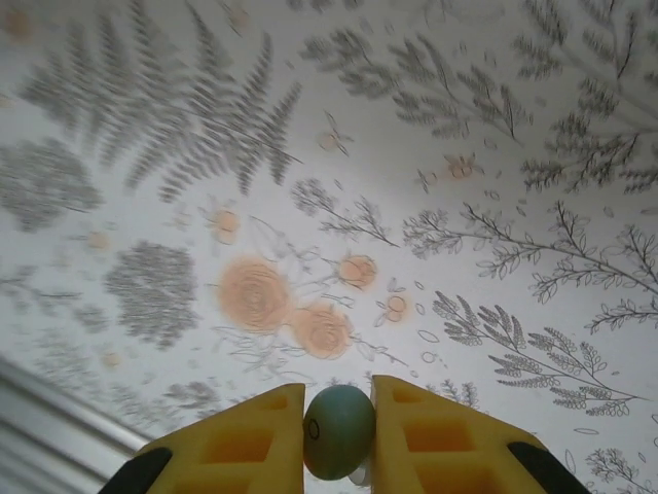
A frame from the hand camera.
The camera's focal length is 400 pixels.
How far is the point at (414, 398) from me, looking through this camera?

Approx. 79 mm.

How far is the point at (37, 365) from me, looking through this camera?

Approx. 250 mm.

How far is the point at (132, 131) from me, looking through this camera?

Approx. 213 mm.

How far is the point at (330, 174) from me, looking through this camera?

Approx. 199 mm.

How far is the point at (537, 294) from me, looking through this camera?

Approx. 191 mm.

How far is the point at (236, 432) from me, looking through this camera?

Approx. 71 mm.

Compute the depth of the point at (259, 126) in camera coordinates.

Approx. 201 mm.

